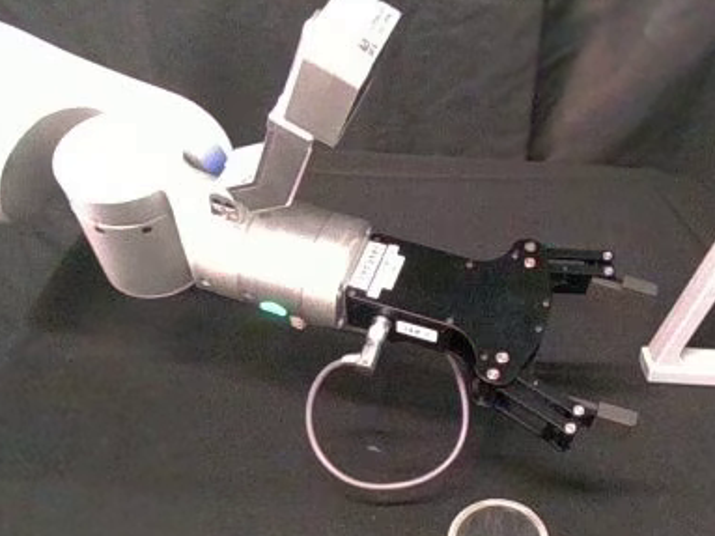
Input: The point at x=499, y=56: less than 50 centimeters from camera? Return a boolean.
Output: False
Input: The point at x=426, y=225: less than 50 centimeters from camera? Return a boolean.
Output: False
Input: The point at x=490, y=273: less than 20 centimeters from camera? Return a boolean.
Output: False
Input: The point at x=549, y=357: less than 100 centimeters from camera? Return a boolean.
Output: True
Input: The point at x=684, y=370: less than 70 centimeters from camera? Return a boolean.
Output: True
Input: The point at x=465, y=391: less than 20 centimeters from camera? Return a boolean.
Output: False
